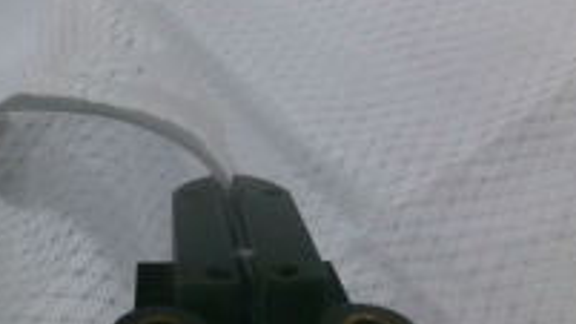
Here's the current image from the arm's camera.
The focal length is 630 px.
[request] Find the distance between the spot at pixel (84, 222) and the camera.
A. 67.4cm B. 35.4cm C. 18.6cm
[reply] C
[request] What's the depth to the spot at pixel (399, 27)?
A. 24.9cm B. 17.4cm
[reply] A
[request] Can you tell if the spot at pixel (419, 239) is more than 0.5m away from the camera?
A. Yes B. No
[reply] B
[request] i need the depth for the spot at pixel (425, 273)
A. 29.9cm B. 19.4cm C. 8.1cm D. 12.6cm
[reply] B
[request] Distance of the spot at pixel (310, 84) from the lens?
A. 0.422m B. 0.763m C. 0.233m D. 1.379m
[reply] C
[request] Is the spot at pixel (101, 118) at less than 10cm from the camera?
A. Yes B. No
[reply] B
